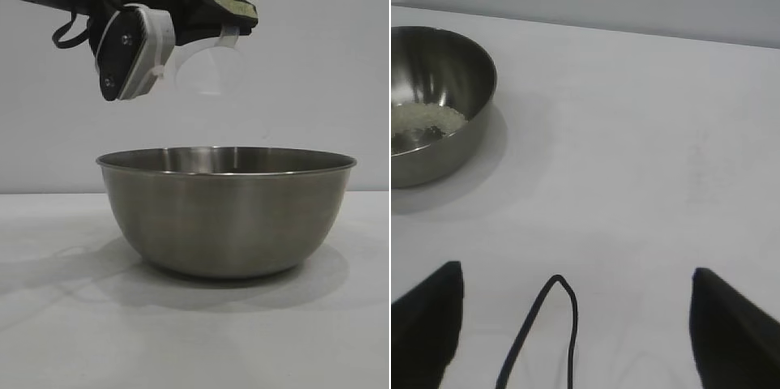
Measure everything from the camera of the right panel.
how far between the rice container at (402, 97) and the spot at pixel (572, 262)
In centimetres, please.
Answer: ~28.6 cm
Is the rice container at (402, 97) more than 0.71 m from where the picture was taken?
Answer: nope
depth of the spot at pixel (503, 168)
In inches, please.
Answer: Somewhere near 17.8 in.
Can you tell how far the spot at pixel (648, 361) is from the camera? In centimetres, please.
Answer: Roughly 32.1 cm.
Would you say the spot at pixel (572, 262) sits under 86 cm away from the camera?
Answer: yep
